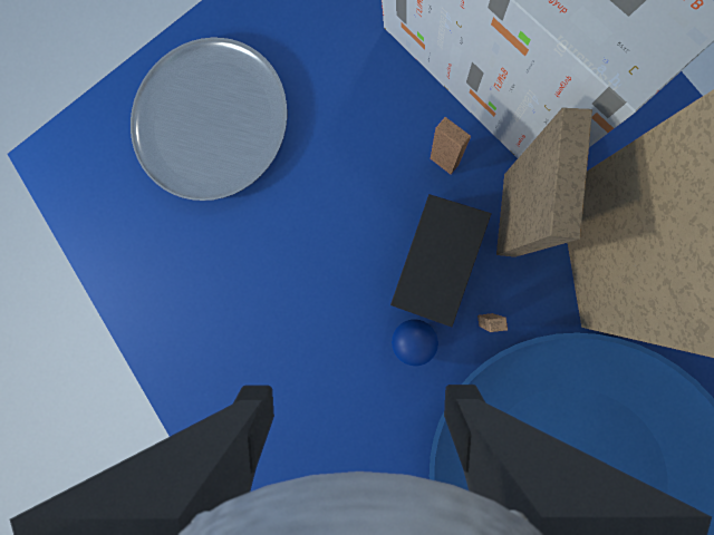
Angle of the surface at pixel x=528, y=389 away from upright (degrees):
77°
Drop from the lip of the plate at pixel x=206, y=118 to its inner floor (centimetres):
1.1 cm
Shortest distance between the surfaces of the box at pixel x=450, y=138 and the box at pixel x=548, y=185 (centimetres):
4.5 cm
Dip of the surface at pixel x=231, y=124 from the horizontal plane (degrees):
0°
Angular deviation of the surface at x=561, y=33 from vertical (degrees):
89°
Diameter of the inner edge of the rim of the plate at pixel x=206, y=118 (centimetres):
17.1 cm
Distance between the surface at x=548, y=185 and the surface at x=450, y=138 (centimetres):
9.4 cm
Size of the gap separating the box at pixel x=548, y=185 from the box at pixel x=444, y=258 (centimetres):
1.7 cm
